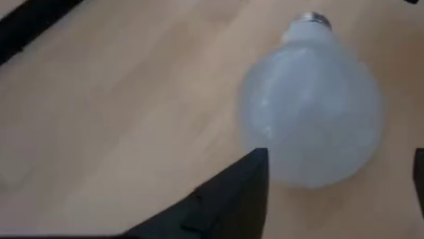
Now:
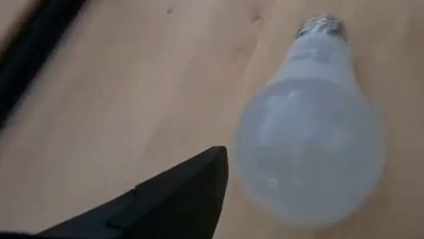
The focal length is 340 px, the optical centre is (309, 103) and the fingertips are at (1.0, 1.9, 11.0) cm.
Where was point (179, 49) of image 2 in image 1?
[175, 12]
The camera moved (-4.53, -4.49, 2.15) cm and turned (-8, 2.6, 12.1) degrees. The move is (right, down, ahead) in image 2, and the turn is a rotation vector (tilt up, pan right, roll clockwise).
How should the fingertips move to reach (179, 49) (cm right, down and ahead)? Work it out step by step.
Match in image 1: (175, 12)
Lens distortion: small
Without the rotation = (175, 12) rotated by (8, -2.6, -12.1) degrees = (128, -9)
Disparity in y = -9 − 49 = -58 px
Pixels from centre = -9 − 103 = -112 px
Depth = (focal length × move down − pixels from centre × move ahead) ÷ disparity = (340 × (-4.49) − (-112) × 2.15) ÷ (-58) = (-1526.6 − (-240.8)) ÷ (-58) = -1285.8 ÷ (-58) = 22.2 cm
Right of the camera = (x − centre x) × depth ÷ focal length = (179 − 309) × 22.2 ÷ 340 = -8.5 cm
Down from the camera = (y − centre y) × depth ÷ focal length = (49 − 103) × 22.2 ÷ 340 = -3.5 cm
Offset = (right, down, depth) − fingertips = (-8.5, -3.5, 22.2) − (1.0, 1.9, 11.0) = (-9.5, -5.4, 11.2) cm
If I closed now, would that point be between the fingertips? no
